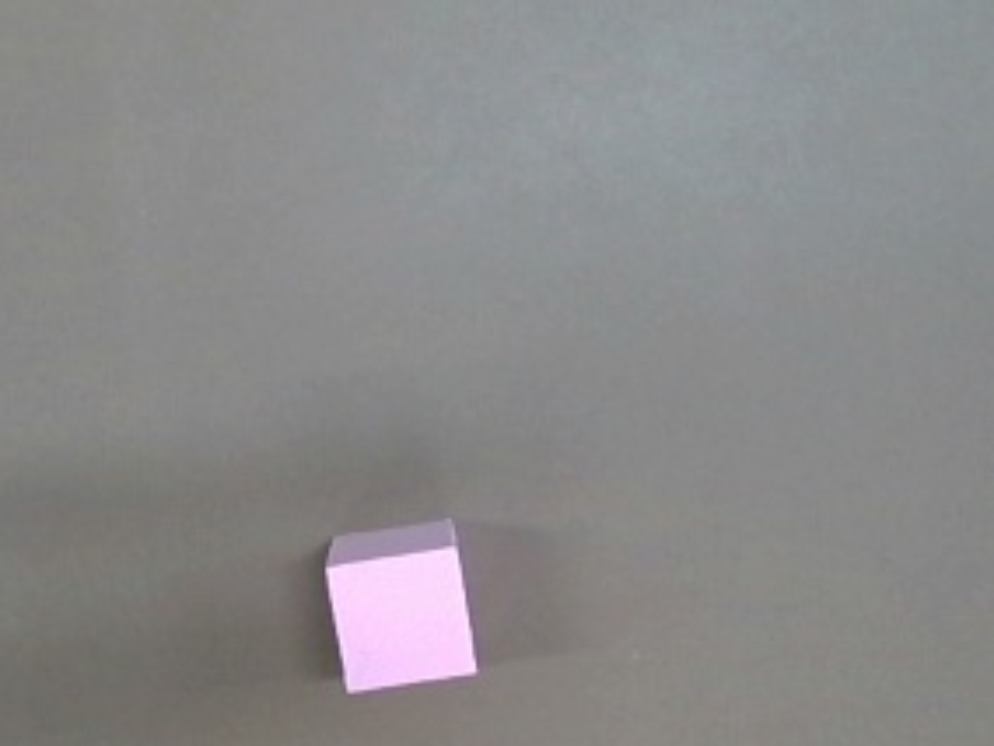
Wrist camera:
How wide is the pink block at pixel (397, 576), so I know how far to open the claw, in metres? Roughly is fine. 0.06 m.
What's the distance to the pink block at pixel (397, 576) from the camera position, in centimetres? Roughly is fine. 61 cm.
